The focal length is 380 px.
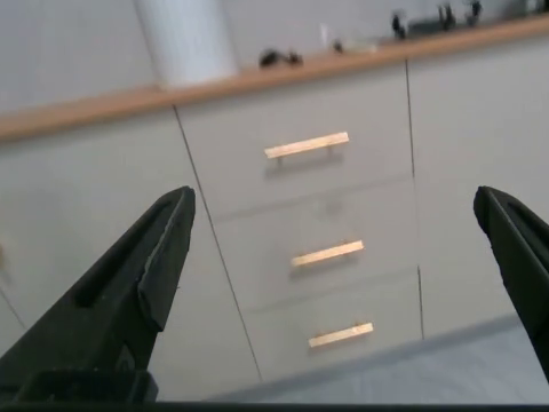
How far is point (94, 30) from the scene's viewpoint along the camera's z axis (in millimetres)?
1104

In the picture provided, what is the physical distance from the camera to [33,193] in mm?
691

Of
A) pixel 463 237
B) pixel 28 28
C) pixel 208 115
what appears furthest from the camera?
pixel 28 28

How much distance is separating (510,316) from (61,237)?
1108 mm

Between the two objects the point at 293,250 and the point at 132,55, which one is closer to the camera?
the point at 293,250

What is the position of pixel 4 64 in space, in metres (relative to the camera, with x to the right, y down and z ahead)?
(-0.759, -0.399, 1.117)

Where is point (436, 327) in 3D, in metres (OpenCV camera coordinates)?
(0.439, 0.330, 0.966)

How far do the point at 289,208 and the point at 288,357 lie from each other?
41.3 cm

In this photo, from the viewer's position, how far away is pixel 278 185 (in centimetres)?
73.7

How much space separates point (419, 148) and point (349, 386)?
609mm

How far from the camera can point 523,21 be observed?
0.714 meters

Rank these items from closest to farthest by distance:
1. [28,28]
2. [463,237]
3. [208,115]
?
[208,115] < [463,237] < [28,28]

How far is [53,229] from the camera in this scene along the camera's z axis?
722 millimetres

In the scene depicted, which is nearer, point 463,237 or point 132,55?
point 463,237

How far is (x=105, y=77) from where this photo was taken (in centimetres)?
115.5

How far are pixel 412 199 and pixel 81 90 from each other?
0.997 meters

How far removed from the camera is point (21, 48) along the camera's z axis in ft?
3.626

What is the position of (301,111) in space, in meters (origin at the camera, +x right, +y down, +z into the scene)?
(0.051, -0.174, 0.684)

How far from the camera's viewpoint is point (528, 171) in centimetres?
78.9

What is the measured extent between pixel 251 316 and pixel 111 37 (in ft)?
2.909

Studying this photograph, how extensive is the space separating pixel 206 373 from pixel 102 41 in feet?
3.161

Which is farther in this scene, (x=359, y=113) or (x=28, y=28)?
(x=28, y=28)

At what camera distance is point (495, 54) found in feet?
2.229
